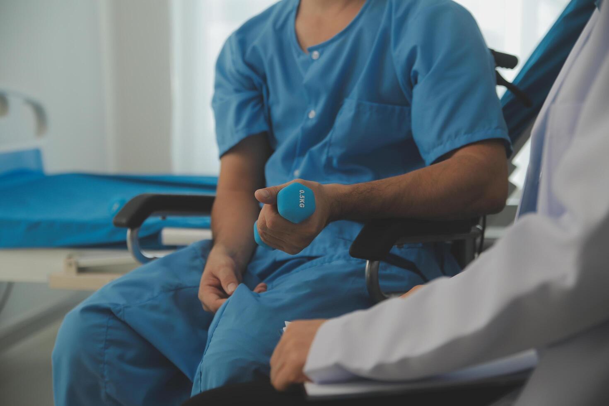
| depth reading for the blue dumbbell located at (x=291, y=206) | 115 cm |
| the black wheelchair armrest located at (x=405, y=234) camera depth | 125 cm |
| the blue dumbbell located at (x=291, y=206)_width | 5 cm |
